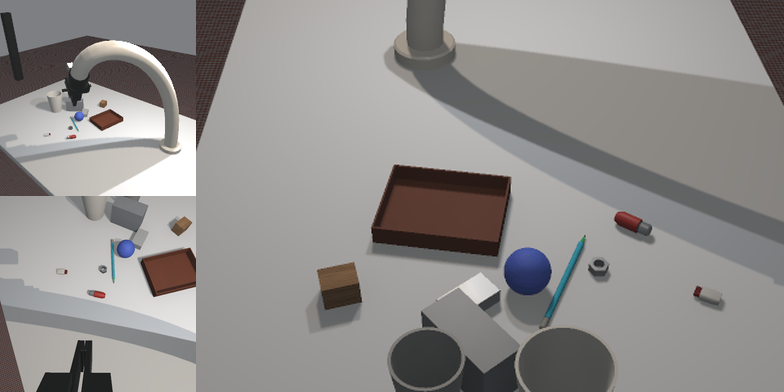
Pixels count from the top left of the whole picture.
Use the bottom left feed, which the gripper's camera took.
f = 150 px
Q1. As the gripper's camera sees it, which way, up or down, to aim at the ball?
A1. Up.

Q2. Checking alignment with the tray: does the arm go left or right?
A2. Right.

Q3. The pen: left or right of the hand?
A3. Right.

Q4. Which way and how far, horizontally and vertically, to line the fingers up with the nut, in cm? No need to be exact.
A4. Right by 3 centimeters / up by 6 centimeters.

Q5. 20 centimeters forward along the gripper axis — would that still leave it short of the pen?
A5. Yes.

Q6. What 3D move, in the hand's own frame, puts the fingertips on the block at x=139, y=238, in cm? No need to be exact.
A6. Right by 14 centimeters / up by 14 centimeters / forward by 35 centimeters.

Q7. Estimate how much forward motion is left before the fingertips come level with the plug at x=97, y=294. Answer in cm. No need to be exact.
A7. About 27 centimeters.

